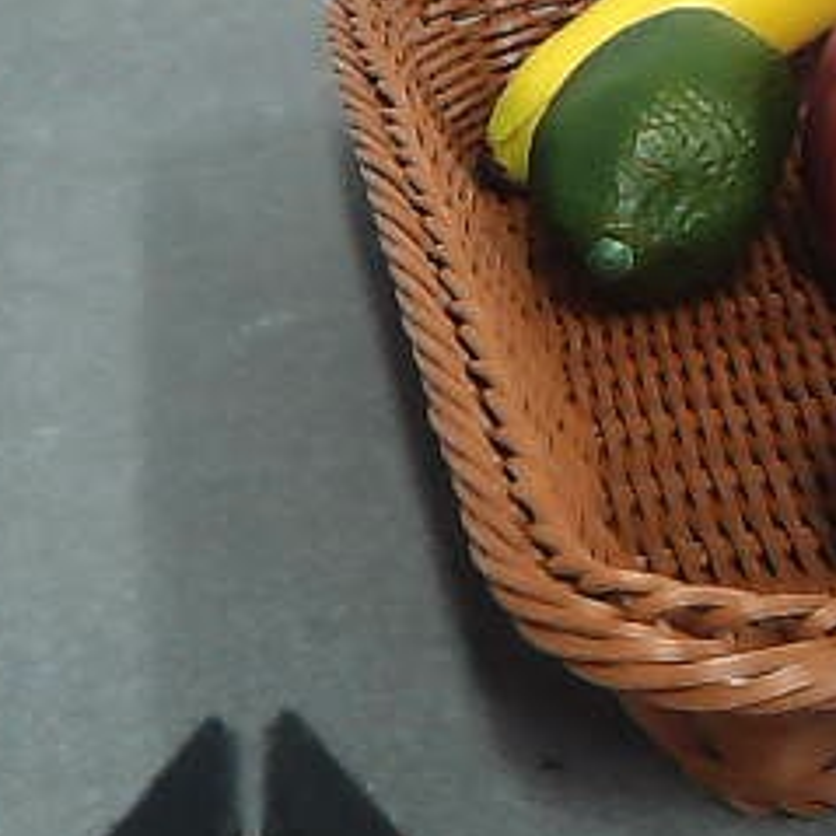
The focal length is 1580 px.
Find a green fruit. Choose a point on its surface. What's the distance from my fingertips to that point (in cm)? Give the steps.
Where the fingertips would meet: pixel (266, 764), depth ≈ 12.3 cm
Green fruit: pixel (659, 152), depth ≈ 34.1 cm
Ahead = object depth - fingertip depth = 34.1 - 12.3 = 21.8 cm
Right of the fingertips ≈ 8.6 cm
Down from the fingertips ≈ -7.9 cm
Distance = √(ahead² + right² + down²) = √(21.8² + 8.6² + (-7.9)²) = 24.7 cm
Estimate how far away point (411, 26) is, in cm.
43.0
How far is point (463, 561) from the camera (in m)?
0.317
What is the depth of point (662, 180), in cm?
34.0
